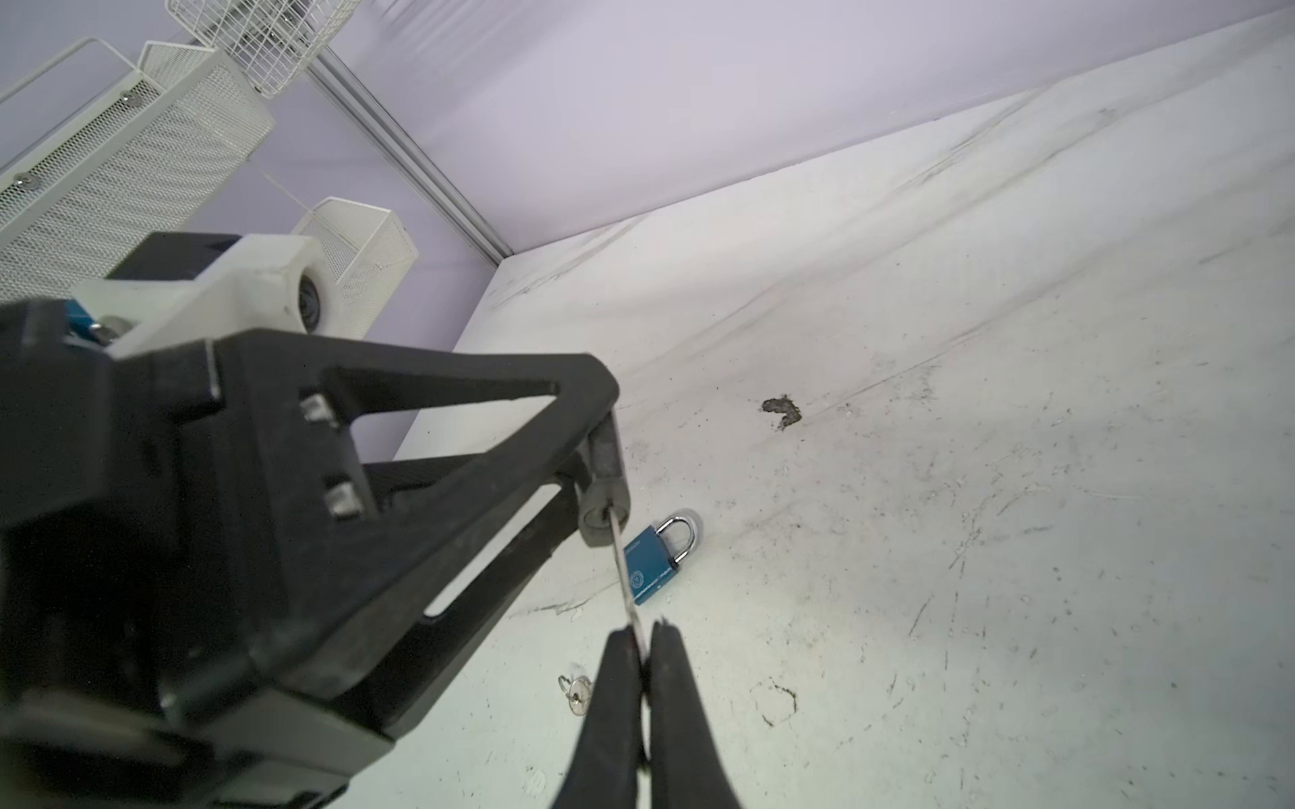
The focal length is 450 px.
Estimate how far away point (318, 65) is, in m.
0.576
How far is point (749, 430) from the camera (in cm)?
33.5
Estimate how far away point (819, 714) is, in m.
0.228
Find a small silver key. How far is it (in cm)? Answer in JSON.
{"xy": [577, 689], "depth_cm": 30.3}
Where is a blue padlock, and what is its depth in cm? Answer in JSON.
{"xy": [649, 560], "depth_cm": 30.8}
